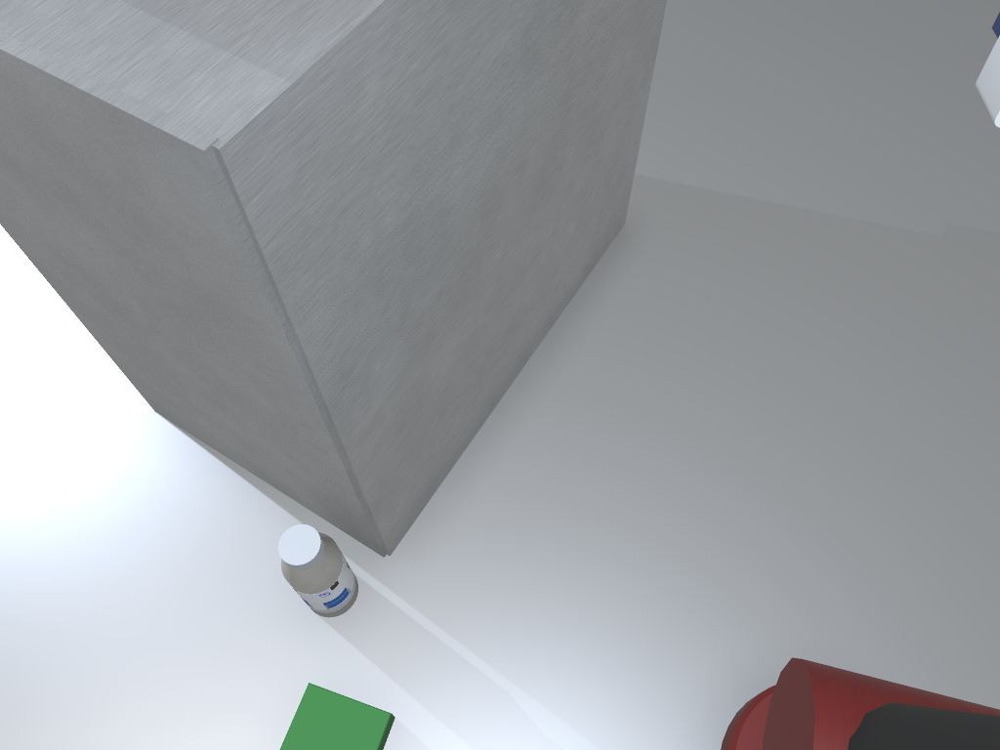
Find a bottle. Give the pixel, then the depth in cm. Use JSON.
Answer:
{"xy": [317, 570], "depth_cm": 56.9}

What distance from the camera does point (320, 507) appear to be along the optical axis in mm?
658

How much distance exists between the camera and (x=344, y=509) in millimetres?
612

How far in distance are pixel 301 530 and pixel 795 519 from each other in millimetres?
420

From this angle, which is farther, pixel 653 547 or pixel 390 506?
pixel 653 547

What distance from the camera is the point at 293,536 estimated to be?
0.560 m

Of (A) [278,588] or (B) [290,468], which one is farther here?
(A) [278,588]

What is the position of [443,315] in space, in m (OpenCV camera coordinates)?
(-0.038, -0.040, 0.530)

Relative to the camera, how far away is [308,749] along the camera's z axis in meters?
0.578

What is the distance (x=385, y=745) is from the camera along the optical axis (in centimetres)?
60.0

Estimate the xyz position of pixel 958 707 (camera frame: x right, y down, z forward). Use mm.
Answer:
(269, 195, 462)

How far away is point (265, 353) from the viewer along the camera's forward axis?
41.7 cm

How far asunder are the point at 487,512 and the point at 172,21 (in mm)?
477

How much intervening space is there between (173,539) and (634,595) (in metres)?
0.399

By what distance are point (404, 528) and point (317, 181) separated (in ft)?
1.316

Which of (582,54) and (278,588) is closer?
(582,54)

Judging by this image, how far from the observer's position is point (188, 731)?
60.6 centimetres

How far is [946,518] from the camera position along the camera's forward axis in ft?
2.256
